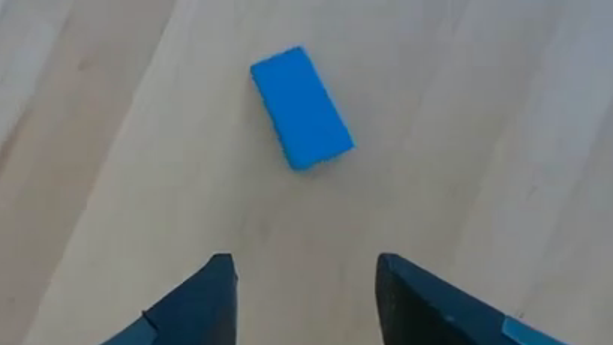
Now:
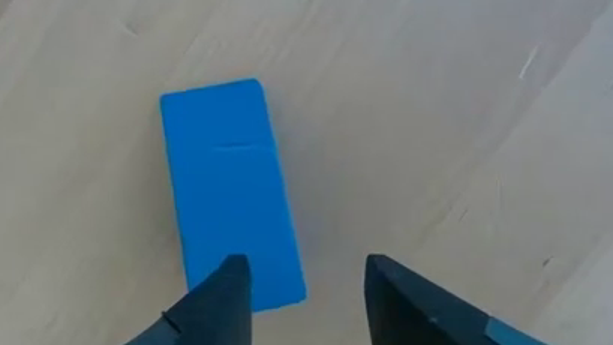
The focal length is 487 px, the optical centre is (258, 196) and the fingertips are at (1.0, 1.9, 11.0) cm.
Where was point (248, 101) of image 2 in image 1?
[299, 59]
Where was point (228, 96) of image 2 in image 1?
[287, 58]
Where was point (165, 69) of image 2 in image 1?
[251, 52]
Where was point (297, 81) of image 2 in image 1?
[325, 46]
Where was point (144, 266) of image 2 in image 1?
[257, 164]
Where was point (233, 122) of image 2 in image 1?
[294, 71]
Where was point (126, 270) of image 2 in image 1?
[247, 169]
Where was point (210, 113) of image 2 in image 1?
[284, 66]
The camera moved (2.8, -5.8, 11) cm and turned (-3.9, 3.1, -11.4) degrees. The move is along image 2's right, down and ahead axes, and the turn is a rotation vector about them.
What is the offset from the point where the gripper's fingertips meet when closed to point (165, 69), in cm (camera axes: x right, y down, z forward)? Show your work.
Match in image 1: (251, 52)
Lens distortion: small
Corrected for the turn = (251, 52) rotated by (3.9, -3.1, 11.4) degrees = (257, 14)
Parallax in x = 257 - 165 = 92 px
Pixels from centre = 257 - 258 = -1 px
Depth = (focal length * move right - pixels from centre * move ahead) / parallax = (487 * 2.8 - (-1) * 11) / 92 = (1363.6 - (-11)) / 92 = 1374.6 / 92 = 14.9 cm
Right of the camera = (x - centre x) * depth / focal length = (165 - 258) * 14.9 / 487 = -2.8 cm
Down from the camera = (y - centre y) * depth / focal length = (69 - 196) * 14.9 / 487 = -3.9 cm
Offset = (right, down, depth) - fingertips = (-2.8, -3.9, 14.9) - (1.0, 1.9, 11.0) = (-3.8, -5.8, 3.9) cm
Between the fingers? no
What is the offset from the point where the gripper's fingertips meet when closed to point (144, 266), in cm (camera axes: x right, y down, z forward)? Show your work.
Match in image 1: (257, 164)
Lens distortion: small
Corrected for the turn = (257, 164) rotated by (3.9, -3.1, 11.4) degrees = (240, 128)
Parallax in y = 128 - 266 = -138 px
Pixels from centre = 128 - 196 = -68 px
Depth = (focal length * move down - pixels from centre * move ahead) / parallax = (487 * (-5.8) - (-68) * 11) / (-138) = (-2824.6 - (-748)) / (-138) = -2076.6 / (-138) = 15.0 cm
Right of the camera = (x - centre x) * depth / focal length = (144 - 258) * 15.0 / 487 = -3.5 cm
Down from the camera = (y - centre y) * depth / focal length = (266 - 196) * 15.0 / 487 = 2.2 cm
Offset = (right, down, depth) - fingertips = (-3.5, 2.2, 15.0) - (1.0, 1.9, 11.0) = (-4.5, 0.3, 4.0) cm
Between the fingers? no
